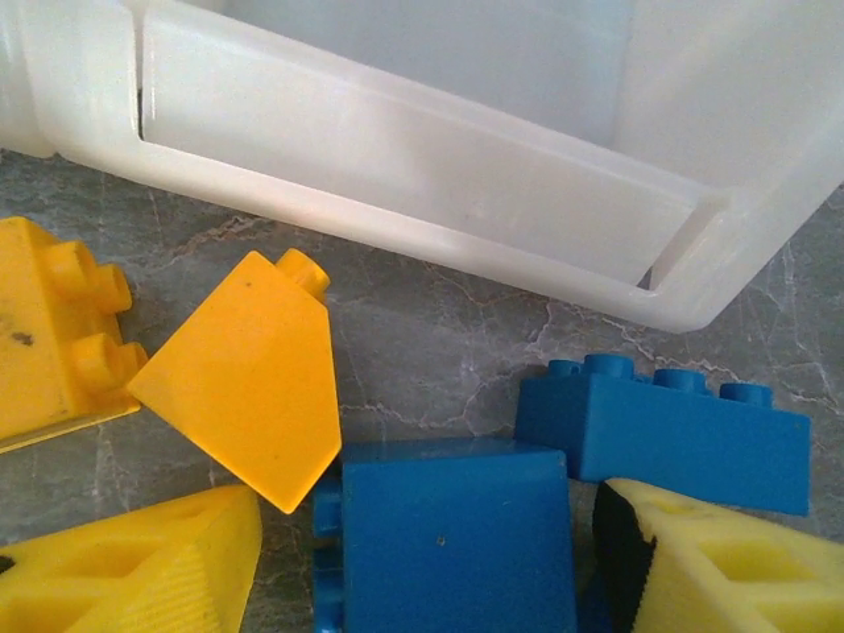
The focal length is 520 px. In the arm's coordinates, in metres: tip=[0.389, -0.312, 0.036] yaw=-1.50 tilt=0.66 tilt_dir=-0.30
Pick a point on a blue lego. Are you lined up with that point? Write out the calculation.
Blue lego: at (449, 541)
Where the gripper would land if it went straight down: (422, 509)
Error right in the picture ≈ 0.002 m
Error up in the picture ≈ -0.003 m
Picture right, in the arm's axes = (cos(yaw), sin(yaw)) = (cos(-1.50), sin(-1.50)) = (0.071, -0.997)
Picture up, in the arm's axes = (-sin(yaw), cos(yaw)) = (0.997, 0.071)
Move = error right × picture right + error up × picture up = 0.002 × (0.071, -0.997) + (-0.003) × (0.997, 0.071) = (-0.003, -0.002) m
New position = tip + move = (0.389, -0.312) + (-0.003, -0.002) = (0.386, -0.314) m
Length of the move = √((-0.003)² + (-0.002)²) = 0.004 m
Lined up (within 0.02 m)? 0.004 < 0.02, so yes
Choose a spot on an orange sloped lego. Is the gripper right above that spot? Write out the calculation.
Orange sloped lego: at (251, 381)
Where the gripper would land if it went straight down: (422, 509)
Error right in the picture ≈ -0.029 m
Error up in the picture ≈ 0.023 m
Picture right, in the arm's axes = (cos(yaw), sin(yaw)) = (cos(-1.50), sin(-1.50)) = (0.071, -0.997)
Picture up, in the arm's axes = (-sin(yaw), cos(yaw)) = (0.997, 0.071)
Move = error right × picture right + error up × picture up = -0.029 × (0.071, -0.997) + 0.023 × (0.997, 0.071) = (0.021, 0.031) m
New position = tip + move = (0.389, -0.312) + (0.021, 0.031) = (0.410, -0.281) m
Length of the move = √(0.021² + 0.031²) = 0.037 m
Lined up (within 0.02 m)? 0.037 ≥ 0.02, so no
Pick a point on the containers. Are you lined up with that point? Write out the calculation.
Containers: at (435, 170)
Where the gripper would land if it went straight down: (422, 509)
Error right in the picture ≈ -0.001 m
Error up in the picture ≈ 0.057 m
Picture right, in the arm's axes = (cos(yaw), sin(yaw)) = (cos(-1.50), sin(-1.50)) = (0.071, -0.997)
Picture up, in the arm's axes = (-sin(yaw), cos(yaw)) = (0.997, 0.071)
Move = error right × picture right + error up × picture up = -0.001 × (0.071, -0.997) + 0.057 × (0.997, 0.071) = (0.057, 0.005) m
New position = tip + move = (0.389, -0.312) + (0.057, 0.005) = (0.446, -0.307) m
Length of the move = √(0.057² + 0.005²) = 0.057 m
Lined up (within 0.02 m)? 0.057 ≥ 0.02, so no
